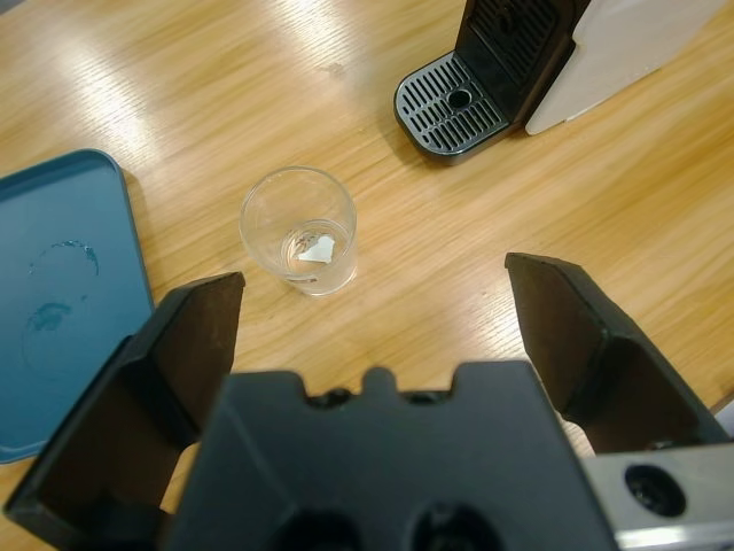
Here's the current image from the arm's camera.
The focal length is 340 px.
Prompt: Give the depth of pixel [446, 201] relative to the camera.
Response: approx. 298mm

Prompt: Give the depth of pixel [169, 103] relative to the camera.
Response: approx. 312mm

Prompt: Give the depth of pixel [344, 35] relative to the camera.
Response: approx. 325mm

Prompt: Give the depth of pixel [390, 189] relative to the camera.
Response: approx. 299mm

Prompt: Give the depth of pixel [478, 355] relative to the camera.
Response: approx. 277mm

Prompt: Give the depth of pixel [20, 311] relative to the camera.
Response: approx. 279mm

